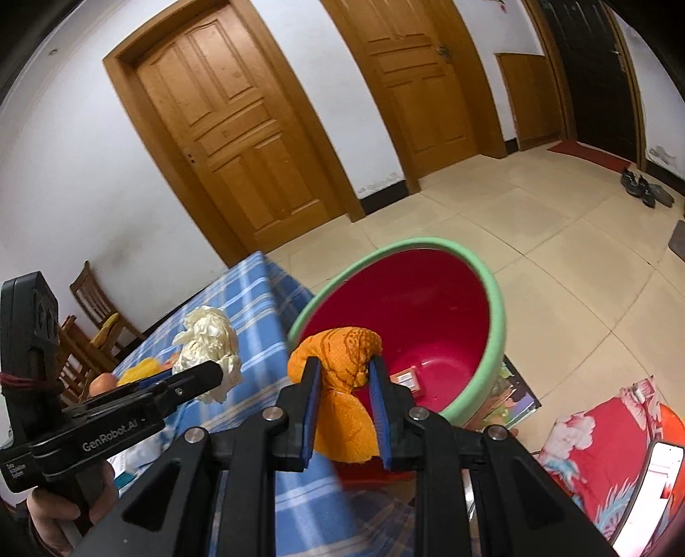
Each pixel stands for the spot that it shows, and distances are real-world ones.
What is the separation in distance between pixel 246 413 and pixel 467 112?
2393 millimetres

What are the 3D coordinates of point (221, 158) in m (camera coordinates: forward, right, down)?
(1.455, -0.819, -0.935)

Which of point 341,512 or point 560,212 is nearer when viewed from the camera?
point 341,512

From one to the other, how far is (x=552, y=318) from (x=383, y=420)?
2.953ft

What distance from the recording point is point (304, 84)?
1122mm

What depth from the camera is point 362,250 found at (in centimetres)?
143.0

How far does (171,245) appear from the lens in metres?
1.47

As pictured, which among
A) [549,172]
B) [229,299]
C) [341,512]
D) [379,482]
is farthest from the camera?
[549,172]

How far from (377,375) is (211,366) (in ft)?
0.38

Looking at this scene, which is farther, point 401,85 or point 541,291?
point 401,85

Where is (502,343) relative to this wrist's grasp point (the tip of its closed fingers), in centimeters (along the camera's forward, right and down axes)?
(5.6, 12.9, 0.1)

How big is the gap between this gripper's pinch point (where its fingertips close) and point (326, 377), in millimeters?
17

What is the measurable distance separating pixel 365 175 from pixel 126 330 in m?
2.23

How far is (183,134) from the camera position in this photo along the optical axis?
1.27m

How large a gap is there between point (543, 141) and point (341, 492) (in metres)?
2.80

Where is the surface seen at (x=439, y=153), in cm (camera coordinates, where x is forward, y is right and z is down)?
(175.3, 75.8, -113.6)

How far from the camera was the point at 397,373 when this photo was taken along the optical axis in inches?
17.21

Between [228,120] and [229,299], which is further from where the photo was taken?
[228,120]

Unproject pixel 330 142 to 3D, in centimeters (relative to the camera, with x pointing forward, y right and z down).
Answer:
(136.9, -7.7, -92.5)

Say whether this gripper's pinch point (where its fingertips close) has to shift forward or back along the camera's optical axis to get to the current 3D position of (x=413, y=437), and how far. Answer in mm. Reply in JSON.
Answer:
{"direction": "back", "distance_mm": 58}

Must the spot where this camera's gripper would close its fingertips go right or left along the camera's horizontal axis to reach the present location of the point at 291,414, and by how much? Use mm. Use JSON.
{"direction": "left", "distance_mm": 18}

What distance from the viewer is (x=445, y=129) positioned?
1.65 m

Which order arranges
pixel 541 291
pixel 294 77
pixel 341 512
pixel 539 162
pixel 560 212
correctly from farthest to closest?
pixel 539 162 → pixel 294 77 → pixel 560 212 → pixel 541 291 → pixel 341 512

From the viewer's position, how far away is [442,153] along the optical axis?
1760 millimetres

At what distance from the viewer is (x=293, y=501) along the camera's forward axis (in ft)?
0.46

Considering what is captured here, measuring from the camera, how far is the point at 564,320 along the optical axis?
637 millimetres

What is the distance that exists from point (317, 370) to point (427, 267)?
0.25 metres
